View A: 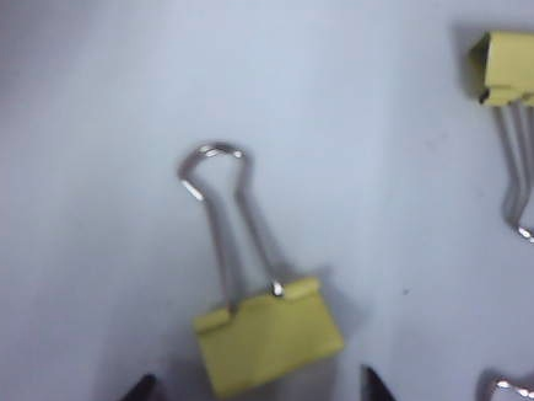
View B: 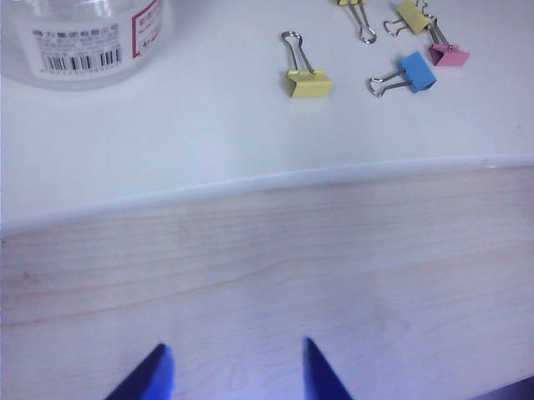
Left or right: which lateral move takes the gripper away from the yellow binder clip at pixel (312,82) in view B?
left
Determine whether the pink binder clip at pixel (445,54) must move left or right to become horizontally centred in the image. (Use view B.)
left
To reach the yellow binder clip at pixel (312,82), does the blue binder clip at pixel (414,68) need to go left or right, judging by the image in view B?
left
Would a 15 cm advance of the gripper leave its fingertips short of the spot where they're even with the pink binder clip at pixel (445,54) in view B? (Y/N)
Y
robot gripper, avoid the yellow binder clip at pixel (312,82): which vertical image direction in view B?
down
